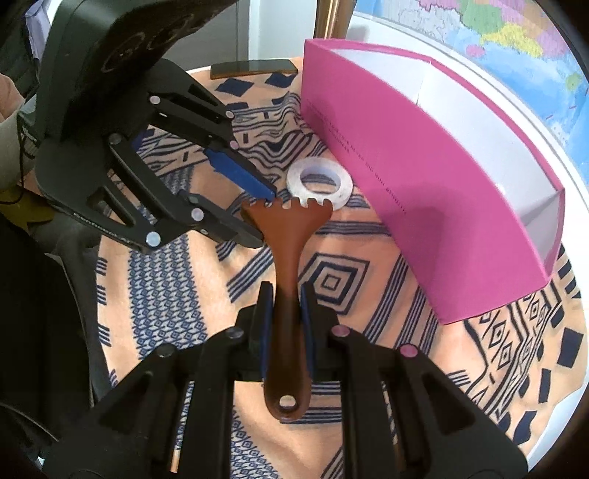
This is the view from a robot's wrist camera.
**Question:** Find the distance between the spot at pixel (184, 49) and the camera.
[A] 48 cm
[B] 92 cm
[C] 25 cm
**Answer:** [B]

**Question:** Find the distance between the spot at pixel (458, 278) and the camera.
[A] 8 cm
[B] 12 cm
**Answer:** [B]

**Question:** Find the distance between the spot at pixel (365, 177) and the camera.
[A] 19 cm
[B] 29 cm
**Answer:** [A]

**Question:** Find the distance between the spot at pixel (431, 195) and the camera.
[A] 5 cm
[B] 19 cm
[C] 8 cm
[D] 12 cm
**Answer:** [D]

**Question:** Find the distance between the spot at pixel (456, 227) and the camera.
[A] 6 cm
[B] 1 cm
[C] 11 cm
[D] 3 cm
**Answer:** [C]

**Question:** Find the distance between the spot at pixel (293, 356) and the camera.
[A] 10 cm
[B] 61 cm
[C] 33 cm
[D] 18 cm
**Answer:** [A]

